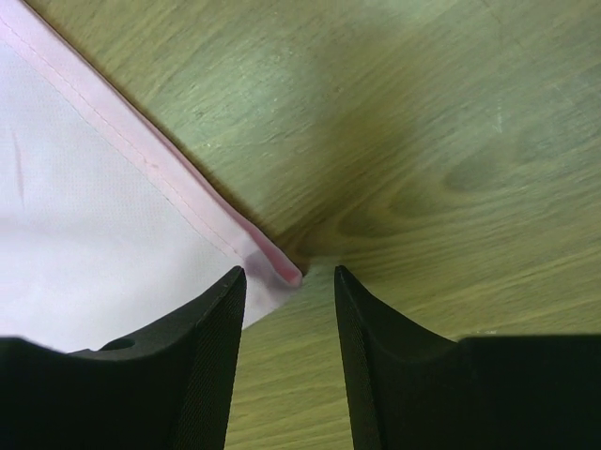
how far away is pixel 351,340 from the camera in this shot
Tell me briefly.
Pixel 351,340 is at a depth of 10.0 cm.
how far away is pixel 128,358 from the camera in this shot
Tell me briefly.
Pixel 128,358 is at a depth of 6.0 cm.
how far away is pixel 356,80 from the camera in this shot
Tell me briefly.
Pixel 356,80 is at a depth of 11.9 cm.
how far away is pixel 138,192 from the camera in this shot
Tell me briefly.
Pixel 138,192 is at a depth of 15.2 cm.
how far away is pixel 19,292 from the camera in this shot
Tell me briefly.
Pixel 19,292 is at a depth of 19.4 cm.
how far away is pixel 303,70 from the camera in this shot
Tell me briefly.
Pixel 303,70 is at a depth of 12.1 cm.
